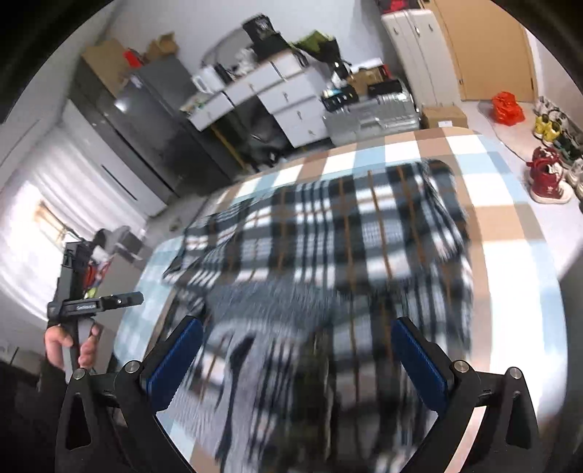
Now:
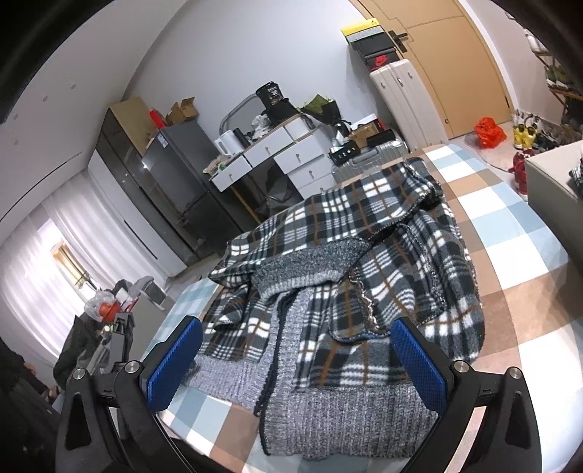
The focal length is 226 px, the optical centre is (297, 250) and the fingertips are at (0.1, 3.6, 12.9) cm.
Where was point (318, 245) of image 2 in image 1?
[282, 277]
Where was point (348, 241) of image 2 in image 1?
[320, 290]
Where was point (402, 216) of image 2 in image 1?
[404, 277]
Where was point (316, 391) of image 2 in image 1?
out of view
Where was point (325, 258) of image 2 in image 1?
[288, 303]
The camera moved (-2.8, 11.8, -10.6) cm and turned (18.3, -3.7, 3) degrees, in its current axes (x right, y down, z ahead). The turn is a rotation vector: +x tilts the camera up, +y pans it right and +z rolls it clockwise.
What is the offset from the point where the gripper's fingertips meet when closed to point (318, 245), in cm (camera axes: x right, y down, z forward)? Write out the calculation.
Same point in image 1: (282, 277)
Lens distortion: small
Without the rotation = (282, 277) rotated by (-18.3, 3.7, -3) degrees = (300, 356)
Shift in y = 356 - 245 = 111 px
Pixels from centre = 356 - 250 = 106 px
Depth = (focal length · move down - pixels from centre · move ahead) / shift = (226 · 11.8 - 106 · (-10.6)) / 111 = (2666.8 - (-1123.6)) / 111 = 3790.4 / 111 = 34.1 cm
Right of the camera = (x - centre x) · depth / focal length = (318 - 297) · 34.1 / 226 = 3.2 cm
Down from the camera = (y - centre y) · depth / focal length = (245 - 250) · 34.1 / 226 = -0.8 cm
Offset = (right, down, depth) - fingertips = (3.2, -0.8, 34.1) - (0.1, 3.6, 12.9) = (3.1, -4.4, 21.2) cm
Between the fingers? no
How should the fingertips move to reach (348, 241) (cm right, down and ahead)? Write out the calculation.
Same point in image 1: (320, 290)
Lens distortion: small
Without the rotation = (320, 290) rotated by (-18.3, 3.7, -3) degrees = (343, 371)
Shift in y = 371 - 241 = 130 px
Pixels from centre = 371 - 250 = 121 px
Depth = (focal length · move down - pixels from centre · move ahead) / shift = (226 · 11.8 - 121 · (-10.6)) / 130 = (2666.8 - (-1282.6)) / 130 = 3949.4 / 130 = 30.4 cm
Right of the camera = (x - centre x) · depth / focal length = (348 - 297) · 30.4 / 226 = 6.9 cm
Down from the camera = (y - centre y) · depth / focal length = (241 - 250) · 30.4 / 226 = -1.2 cm
Offset = (right, down, depth) - fingertips = (6.9, -1.2, 30.4) - (0.1, 3.6, 12.9) = (6.8, -4.8, 17.5) cm
Between the fingers? no
